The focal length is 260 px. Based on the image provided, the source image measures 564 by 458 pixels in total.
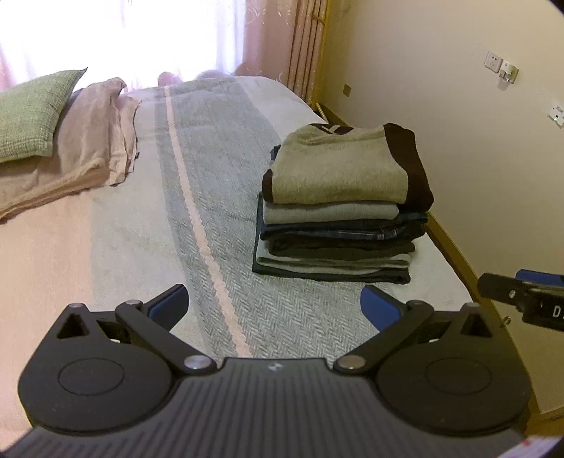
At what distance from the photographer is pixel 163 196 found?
59.2 centimetres

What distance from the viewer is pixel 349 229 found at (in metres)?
0.462

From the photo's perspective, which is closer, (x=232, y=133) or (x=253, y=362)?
(x=253, y=362)

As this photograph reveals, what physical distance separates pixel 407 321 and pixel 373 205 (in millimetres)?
368

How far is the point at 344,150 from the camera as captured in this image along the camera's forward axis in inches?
17.89

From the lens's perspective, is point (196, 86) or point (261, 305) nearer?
point (261, 305)

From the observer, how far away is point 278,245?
1.544 feet

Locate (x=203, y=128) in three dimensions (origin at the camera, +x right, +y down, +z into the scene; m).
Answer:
(-0.253, -0.338, 0.793)

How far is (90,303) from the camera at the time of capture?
40.5cm

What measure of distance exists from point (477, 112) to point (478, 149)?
215 millimetres

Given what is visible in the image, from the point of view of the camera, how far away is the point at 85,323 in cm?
6.9

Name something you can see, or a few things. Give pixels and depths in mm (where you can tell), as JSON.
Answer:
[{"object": "folded pink blanket", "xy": [88, 141], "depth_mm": 562}, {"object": "bed", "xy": [219, 197], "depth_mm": 607}, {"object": "wall", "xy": [441, 88], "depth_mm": 1222}, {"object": "green pillow", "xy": [32, 113]}]

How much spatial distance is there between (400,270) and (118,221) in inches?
24.82

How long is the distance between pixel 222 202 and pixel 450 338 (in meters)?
0.576

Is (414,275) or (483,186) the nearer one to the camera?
(414,275)

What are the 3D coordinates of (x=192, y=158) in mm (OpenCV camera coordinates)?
(-247, -204, 690)

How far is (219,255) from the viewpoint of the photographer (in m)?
0.509

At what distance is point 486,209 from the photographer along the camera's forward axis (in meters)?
1.161
